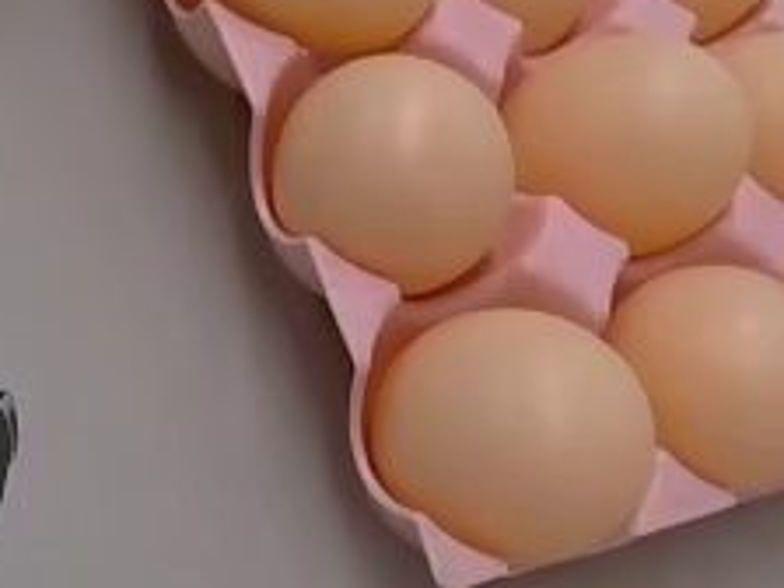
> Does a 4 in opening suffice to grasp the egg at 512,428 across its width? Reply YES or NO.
YES
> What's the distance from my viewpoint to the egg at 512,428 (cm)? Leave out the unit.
20
